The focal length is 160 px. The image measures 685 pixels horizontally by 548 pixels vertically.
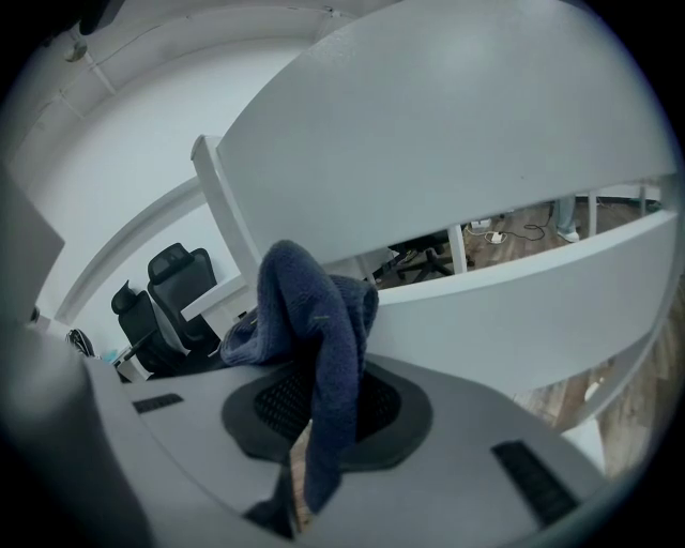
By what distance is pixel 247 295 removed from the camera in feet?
0.924

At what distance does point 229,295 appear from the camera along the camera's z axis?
10.29 inches

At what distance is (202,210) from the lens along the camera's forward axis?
0.933 metres

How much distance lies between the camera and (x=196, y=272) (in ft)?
2.933

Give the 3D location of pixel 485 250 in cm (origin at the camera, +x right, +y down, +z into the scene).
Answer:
(130.6, -20.2, 112.6)

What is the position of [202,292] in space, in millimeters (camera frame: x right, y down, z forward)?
(-912, 128, 918)

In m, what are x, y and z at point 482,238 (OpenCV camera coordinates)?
(1.486, -0.367, 1.313)

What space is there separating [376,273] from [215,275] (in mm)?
1390

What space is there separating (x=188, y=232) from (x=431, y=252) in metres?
1.795

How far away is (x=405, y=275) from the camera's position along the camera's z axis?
4.653 feet

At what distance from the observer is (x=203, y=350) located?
2.502 ft

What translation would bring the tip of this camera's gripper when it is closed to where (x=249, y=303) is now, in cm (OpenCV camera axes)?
(-16.1, 0.4, 18.3)

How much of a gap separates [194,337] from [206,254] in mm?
594

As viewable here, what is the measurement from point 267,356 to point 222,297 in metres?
0.260

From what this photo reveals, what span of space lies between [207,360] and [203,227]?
0.890 m

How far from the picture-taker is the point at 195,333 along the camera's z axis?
2.874 feet

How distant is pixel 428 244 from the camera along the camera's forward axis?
0.879 metres

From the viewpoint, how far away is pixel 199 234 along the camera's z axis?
951mm

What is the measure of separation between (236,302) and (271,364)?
26.6 centimetres
